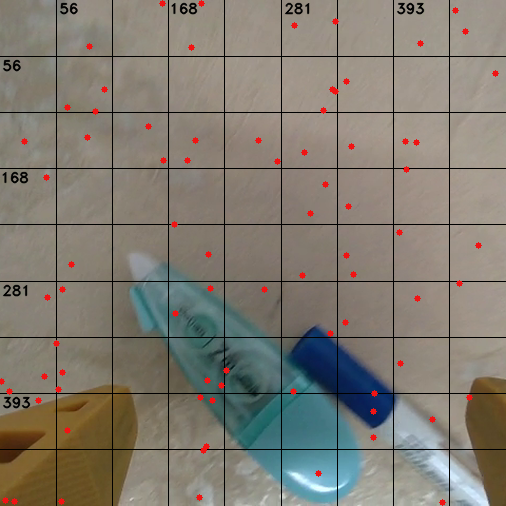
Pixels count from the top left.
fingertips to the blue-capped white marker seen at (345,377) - 3 cm
